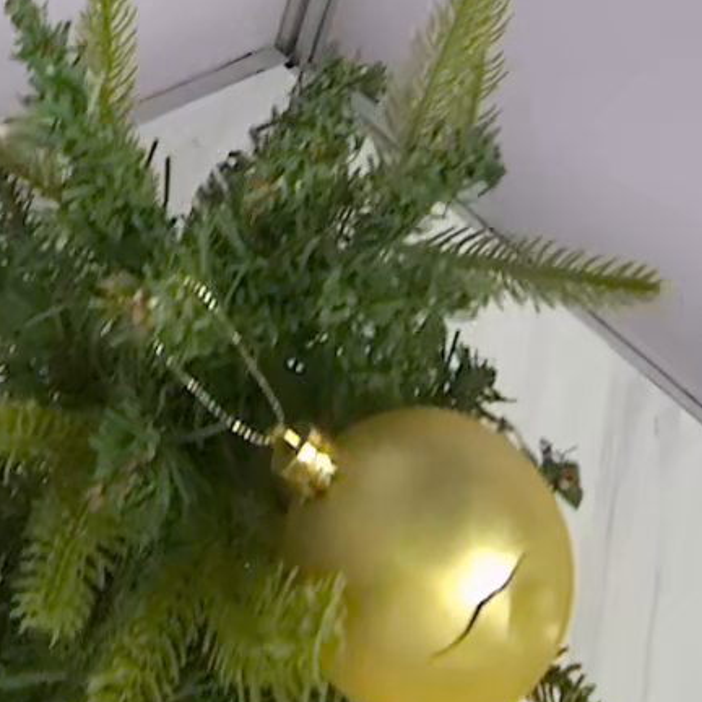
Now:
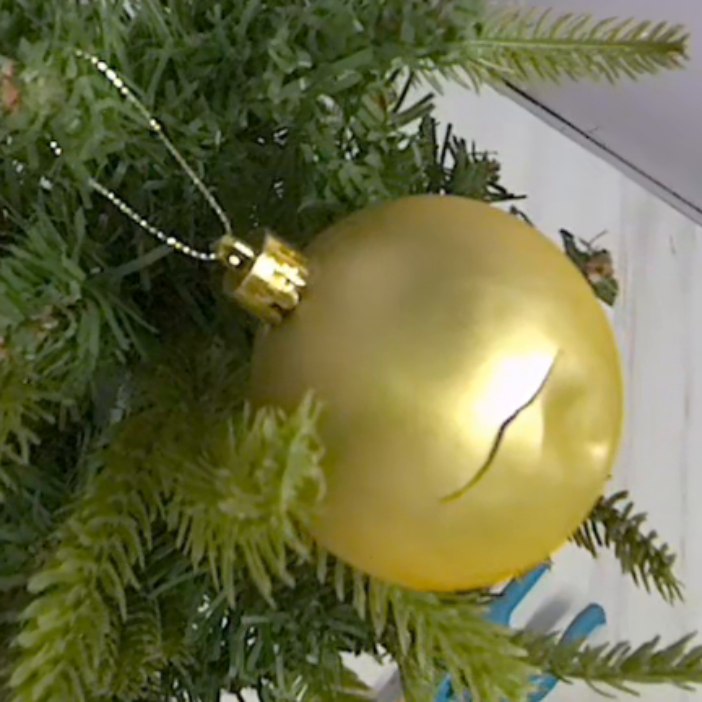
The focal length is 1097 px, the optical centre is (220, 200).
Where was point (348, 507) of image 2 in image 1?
[355, 655]
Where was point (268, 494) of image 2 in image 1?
[304, 645]
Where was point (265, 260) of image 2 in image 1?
[308, 450]
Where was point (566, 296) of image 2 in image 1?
[536, 506]
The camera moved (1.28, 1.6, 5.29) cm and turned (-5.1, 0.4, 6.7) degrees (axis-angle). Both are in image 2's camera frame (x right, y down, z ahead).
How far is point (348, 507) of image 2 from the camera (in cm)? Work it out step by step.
Same point in image 1: (355, 655)
Lens distortion: small, but non-square pixels can throw off triangulation
Depth ≈ 15.9 cm
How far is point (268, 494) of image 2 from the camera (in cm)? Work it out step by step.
Same point in image 1: (304, 645)
Lens distortion: small, but non-square pixels can throw off triangulation
Depth ≈ 15.2 cm
